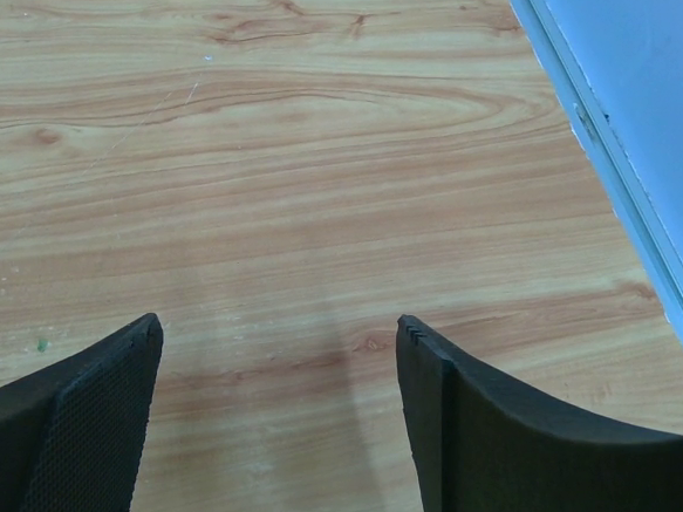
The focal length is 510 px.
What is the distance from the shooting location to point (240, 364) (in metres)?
0.186

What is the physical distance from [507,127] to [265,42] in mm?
132

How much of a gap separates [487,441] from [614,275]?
0.200 m

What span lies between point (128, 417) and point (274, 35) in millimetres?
205

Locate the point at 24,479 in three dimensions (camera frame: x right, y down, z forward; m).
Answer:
(-0.047, 0.033, 0.070)

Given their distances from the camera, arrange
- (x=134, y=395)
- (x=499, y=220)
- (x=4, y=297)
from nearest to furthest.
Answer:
(x=134, y=395), (x=4, y=297), (x=499, y=220)

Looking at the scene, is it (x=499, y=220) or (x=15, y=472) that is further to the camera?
(x=499, y=220)

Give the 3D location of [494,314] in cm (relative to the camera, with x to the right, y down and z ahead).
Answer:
(6.6, 2.5, 22.4)

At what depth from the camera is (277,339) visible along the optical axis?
193mm

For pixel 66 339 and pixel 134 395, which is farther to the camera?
pixel 66 339

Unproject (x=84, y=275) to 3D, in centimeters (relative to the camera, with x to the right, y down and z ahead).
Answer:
(-9.7, 0.8, 18.3)

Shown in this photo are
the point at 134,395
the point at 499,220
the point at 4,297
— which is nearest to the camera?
the point at 134,395

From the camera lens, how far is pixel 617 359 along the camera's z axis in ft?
0.759

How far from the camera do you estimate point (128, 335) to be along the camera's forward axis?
0.119m

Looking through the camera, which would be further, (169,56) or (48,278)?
(169,56)

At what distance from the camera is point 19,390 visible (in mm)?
83

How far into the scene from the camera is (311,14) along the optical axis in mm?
266

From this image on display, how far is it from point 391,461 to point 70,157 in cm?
17.6

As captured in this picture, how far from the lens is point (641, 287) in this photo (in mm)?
251

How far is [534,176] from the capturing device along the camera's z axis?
0.858 feet

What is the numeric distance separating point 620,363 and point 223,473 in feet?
0.580

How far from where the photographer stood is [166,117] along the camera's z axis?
0.219 m

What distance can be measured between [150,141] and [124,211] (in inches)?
1.40
